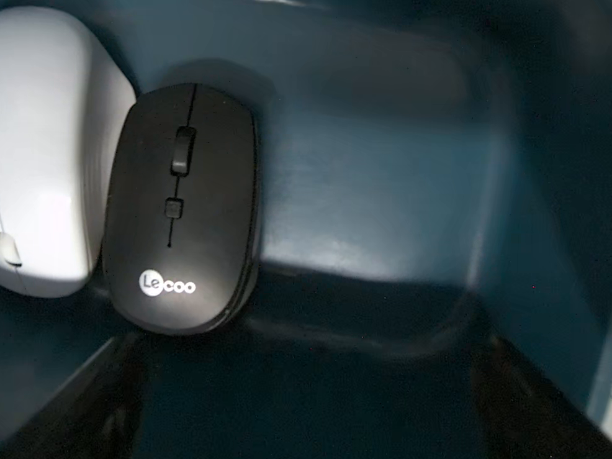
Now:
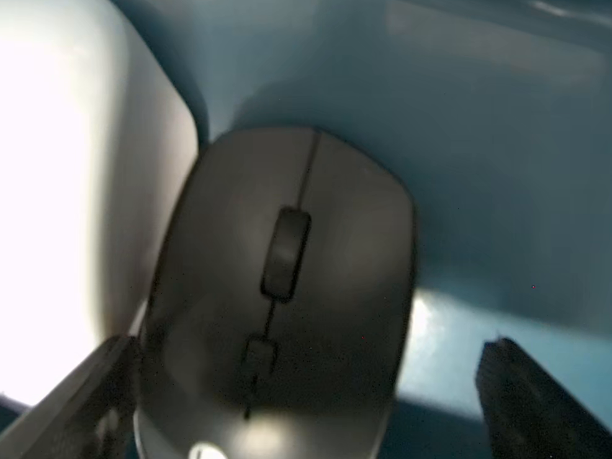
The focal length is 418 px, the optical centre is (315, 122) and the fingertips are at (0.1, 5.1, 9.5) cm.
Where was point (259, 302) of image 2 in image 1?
[170, 180]
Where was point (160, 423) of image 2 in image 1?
[120, 267]
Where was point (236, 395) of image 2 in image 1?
[162, 235]
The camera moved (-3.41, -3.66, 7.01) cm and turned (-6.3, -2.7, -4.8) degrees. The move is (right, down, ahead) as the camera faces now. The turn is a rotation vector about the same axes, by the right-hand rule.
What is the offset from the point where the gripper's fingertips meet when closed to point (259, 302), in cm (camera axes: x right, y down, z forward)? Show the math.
In image 1: (170, 180)
Lens distortion: small
Corrected for the turn = (170, 180) rotated by (6.3, 2.7, 4.8) degrees = (190, 122)
Parallax in y = 122 - 302 = -180 px
Pixels from centre = 122 - 122 = 0 px
Depth = (focal length × move down - pixels from centre × move ahead) / parallax = (418 × (-3.66) - 0 × 7.01) / (-180) = (-1529.88 - 0) / (-180) = -1529.88 / (-180) = 8.5 cm
Right of the camera ≈ -1.1 cm
Down from the camera ≈ 3.4 cm
Offset = (right, down, depth) - fingertips = (-1.1, 3.4, 8.5) - (0.1, 5.1, 9.5) = (-1.2, -1.7, -1.0) cm
Between the fingers? no
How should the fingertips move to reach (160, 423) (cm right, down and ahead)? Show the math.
In image 1: (120, 267)
Lens distortion: small
Corrected for the turn = (120, 267) rotated by (6.3, 2.7, 4.8) degrees = (140, 200)
Parallax in y = 200 - 423 = -223 px
Pixels from centre = 200 - 122 = 78 px
Depth = (focal length × move down - pixels from centre × move ahead) / parallax = (418 × (-3.66) - 78 × 7.01) / (-223) = (-1529.88 - 546.78) / (-223) = -2076.66 / (-223) = 9.3 cm
Right of the camera ≈ -3.5 cm
Down from the camera ≈ 6.3 cm
Offset = (right, down, depth) - fingertips = (-3.5, 6.3, 9.3) - (0.1, 5.1, 9.5) = (-3.6, 1.2, -0.2) cm
Between the fingers? maybe
